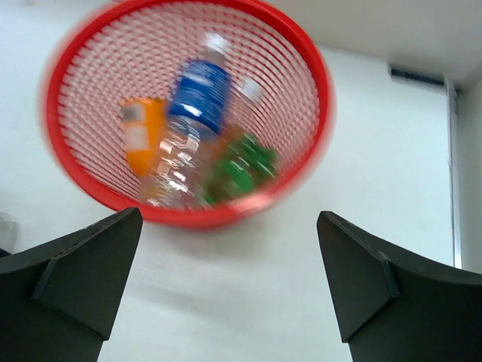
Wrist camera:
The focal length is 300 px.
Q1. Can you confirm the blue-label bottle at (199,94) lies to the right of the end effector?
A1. no

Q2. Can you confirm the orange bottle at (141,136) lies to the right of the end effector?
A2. no

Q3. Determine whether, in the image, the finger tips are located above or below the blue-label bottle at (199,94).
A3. below

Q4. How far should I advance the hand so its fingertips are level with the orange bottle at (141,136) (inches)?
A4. 6.5 in

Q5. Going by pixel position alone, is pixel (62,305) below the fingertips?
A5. yes

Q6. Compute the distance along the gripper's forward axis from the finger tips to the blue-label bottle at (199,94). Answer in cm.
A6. 18.9 cm

